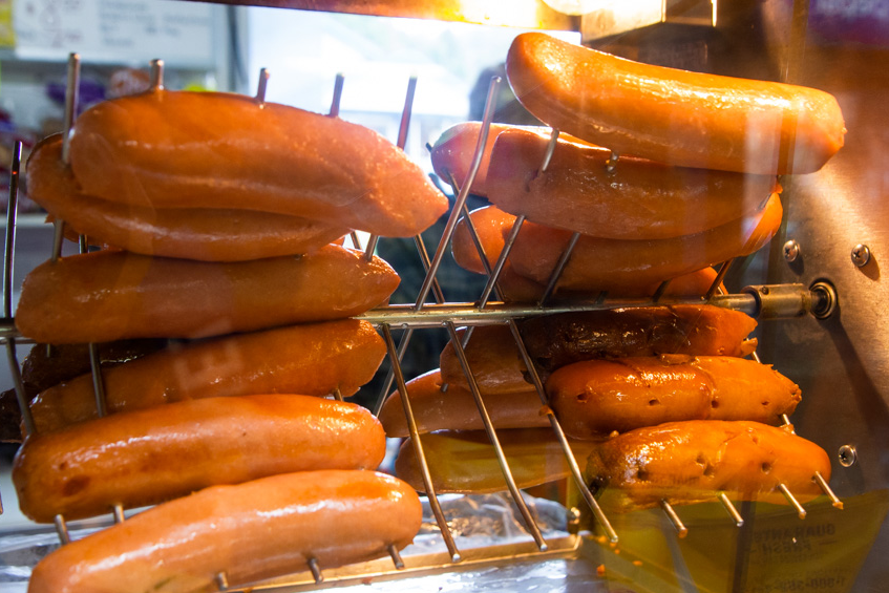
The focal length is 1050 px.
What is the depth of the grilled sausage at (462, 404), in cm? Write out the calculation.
Edge pixels: (378, 417), (542, 404)
Physical size ≈ 7.8 cm
Apparent size = √((542 - 378)² + (417 - 404)²) = 165 px
Depth = focal length · physical size / apparent size = 1050 · 7.8 / 165 = 49.6 cm
